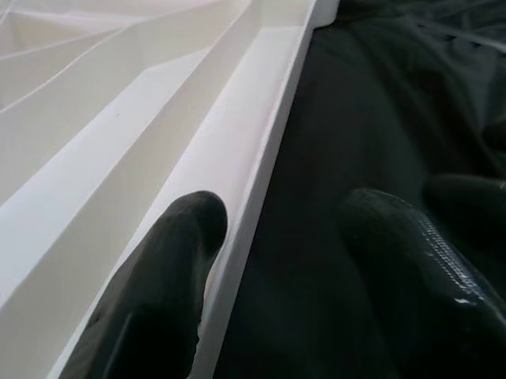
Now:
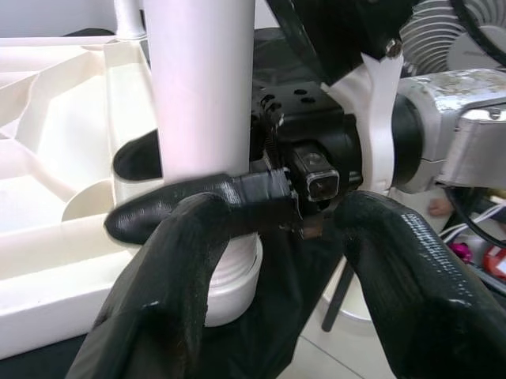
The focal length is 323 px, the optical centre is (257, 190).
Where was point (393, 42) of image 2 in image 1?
out of view
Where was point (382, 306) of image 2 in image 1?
on the gripper
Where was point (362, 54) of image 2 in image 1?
out of view
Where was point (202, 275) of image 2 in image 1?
on the gripper
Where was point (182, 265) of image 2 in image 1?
on the gripper
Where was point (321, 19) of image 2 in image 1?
out of view
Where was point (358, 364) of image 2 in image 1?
out of view
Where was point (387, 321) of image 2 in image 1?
on the gripper
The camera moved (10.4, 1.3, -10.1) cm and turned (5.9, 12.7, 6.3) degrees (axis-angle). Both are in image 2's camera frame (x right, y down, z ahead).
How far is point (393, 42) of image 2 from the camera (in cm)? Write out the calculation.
In image 1: out of view, so can't triangulate
Estimated depth ≈ 10.8 cm
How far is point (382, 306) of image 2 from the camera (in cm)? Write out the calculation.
In image 1: it moves with the camera, so can't triangulate
Estimated depth ≈ 7.1 cm
